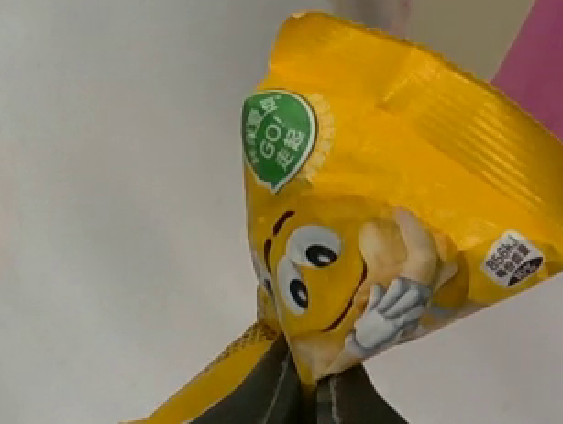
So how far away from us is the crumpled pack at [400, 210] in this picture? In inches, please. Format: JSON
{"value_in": 4.2}
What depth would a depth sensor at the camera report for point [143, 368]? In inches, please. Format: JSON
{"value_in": 14.3}
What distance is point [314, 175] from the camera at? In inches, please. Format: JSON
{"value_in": 4.5}
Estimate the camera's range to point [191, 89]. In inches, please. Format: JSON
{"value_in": 15.9}
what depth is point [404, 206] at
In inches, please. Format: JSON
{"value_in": 4.2}
